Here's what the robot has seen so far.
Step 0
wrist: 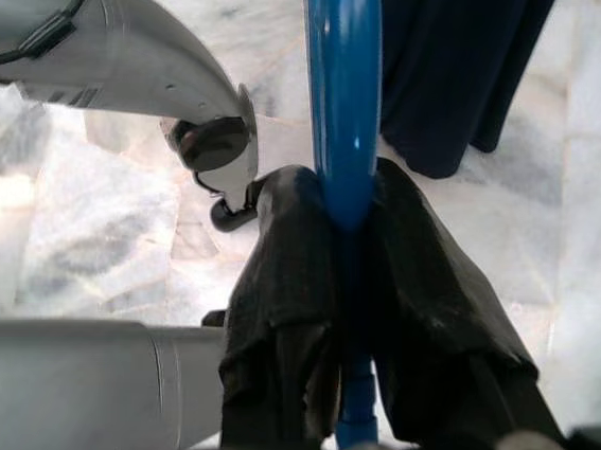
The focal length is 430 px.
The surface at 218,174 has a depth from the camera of 19.5 inches.
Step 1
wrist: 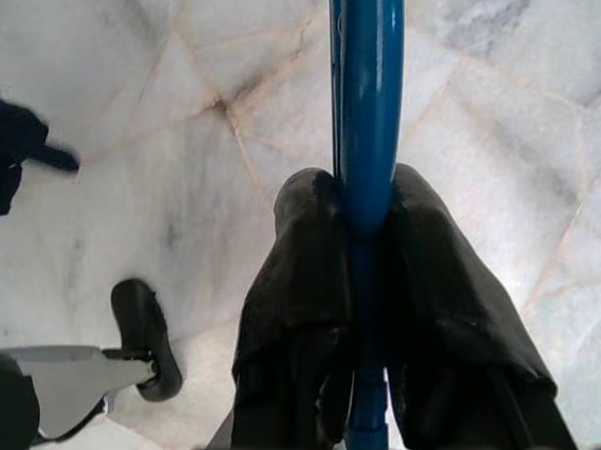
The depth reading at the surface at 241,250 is 25.6 inches.
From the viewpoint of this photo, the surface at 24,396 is 14.1 inches away.
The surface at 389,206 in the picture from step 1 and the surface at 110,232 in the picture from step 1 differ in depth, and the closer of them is the surface at 389,206 in the picture from step 1.
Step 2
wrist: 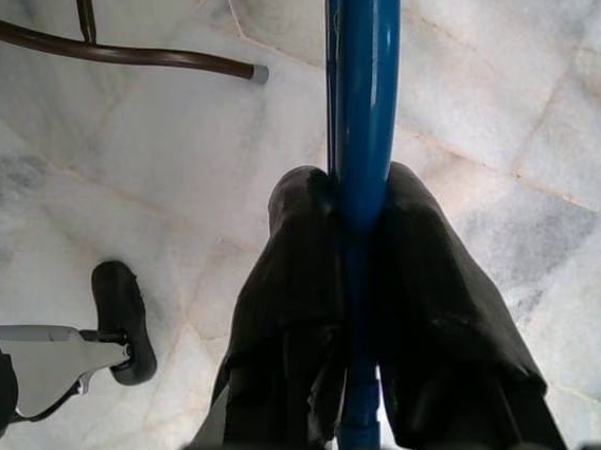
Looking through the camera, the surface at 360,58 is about 2.5 inches away.
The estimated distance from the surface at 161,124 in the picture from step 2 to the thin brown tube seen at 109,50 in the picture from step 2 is 4.7 inches.
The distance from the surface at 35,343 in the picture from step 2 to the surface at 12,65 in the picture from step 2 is 19.9 inches.
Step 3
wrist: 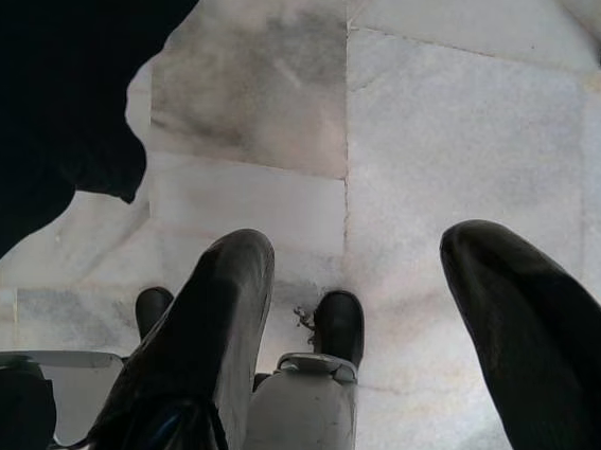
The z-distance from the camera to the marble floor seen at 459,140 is 24.0 inches.
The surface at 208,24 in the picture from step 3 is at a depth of 25.9 inches.
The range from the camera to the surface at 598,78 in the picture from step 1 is 24.5 inches.
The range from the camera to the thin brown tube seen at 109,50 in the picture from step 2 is 23.9 inches.
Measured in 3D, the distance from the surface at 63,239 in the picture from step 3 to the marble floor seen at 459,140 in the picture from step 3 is 24.7 inches.
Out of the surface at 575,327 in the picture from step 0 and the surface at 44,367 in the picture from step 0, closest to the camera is the surface at 44,367 in the picture from step 0.
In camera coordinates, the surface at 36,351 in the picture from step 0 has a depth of 8.0 inches.
